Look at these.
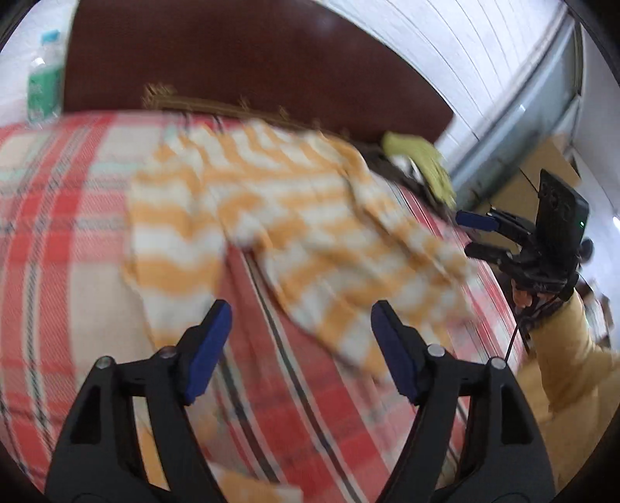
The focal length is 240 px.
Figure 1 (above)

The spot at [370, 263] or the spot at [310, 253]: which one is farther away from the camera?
the spot at [370, 263]

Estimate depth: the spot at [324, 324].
approximately 7.5 in

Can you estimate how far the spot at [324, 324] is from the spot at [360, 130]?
approximately 17.4 in

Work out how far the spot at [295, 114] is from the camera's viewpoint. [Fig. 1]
approximately 15.9 in

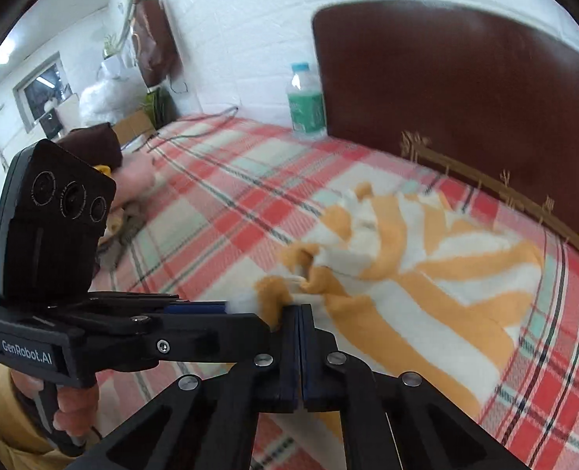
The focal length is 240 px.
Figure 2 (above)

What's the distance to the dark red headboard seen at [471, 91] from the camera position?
approximately 7.6 in

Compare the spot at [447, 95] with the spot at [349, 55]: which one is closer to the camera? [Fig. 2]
the spot at [447, 95]

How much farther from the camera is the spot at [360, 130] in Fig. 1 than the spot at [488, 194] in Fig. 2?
9.2 in

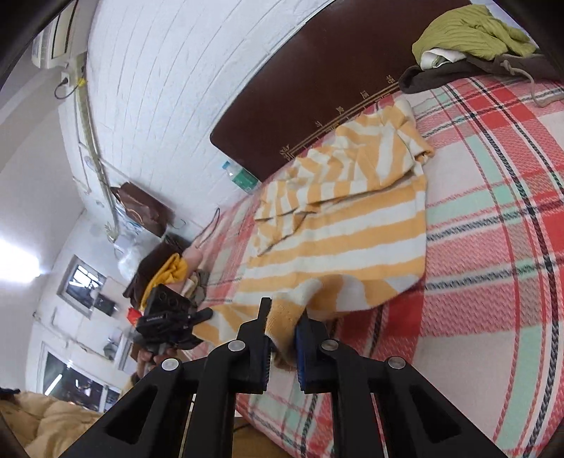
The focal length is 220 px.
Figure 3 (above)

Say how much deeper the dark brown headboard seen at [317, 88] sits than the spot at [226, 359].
approximately 13.7 in

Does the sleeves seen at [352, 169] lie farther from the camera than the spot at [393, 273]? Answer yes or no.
yes

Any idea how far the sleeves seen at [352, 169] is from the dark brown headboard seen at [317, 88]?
approximately 11.1 in

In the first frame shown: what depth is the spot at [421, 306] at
approximately 10.5 in

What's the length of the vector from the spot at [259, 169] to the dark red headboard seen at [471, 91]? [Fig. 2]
approximately 13.2 in

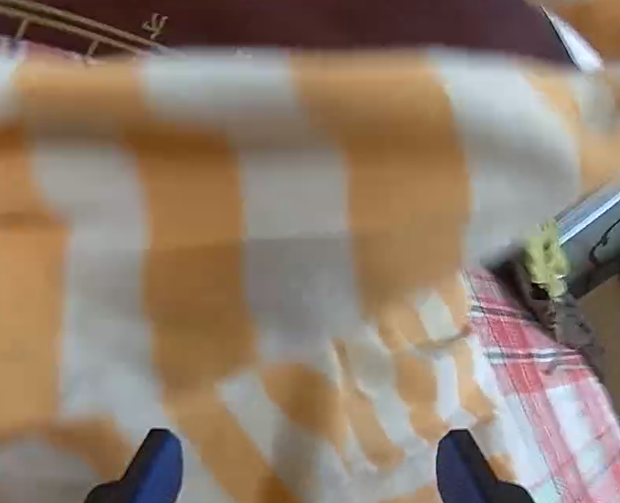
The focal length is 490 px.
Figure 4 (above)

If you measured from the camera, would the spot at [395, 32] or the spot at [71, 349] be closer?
the spot at [71, 349]

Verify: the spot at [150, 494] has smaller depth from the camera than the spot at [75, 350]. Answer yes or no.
yes

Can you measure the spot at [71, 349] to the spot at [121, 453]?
approximately 1.4 in

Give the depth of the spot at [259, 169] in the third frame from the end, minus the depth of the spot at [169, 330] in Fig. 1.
10.0 in

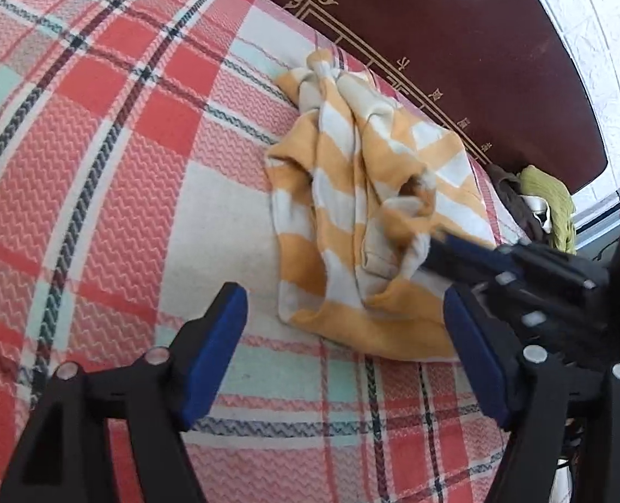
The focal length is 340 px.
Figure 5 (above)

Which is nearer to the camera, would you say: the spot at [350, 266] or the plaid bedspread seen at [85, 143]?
the plaid bedspread seen at [85, 143]

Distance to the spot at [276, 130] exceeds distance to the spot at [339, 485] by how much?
approximately 3.3 in

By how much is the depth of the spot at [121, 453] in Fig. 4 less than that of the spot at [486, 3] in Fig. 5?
6.8 in

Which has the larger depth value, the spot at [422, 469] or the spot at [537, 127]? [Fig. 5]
the spot at [537, 127]

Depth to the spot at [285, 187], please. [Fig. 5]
approximately 7.4 in

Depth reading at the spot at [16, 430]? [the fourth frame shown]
approximately 4.5 in

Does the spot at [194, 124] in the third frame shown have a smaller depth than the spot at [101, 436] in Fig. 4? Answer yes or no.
no

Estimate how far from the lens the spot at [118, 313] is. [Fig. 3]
approximately 80.2 in

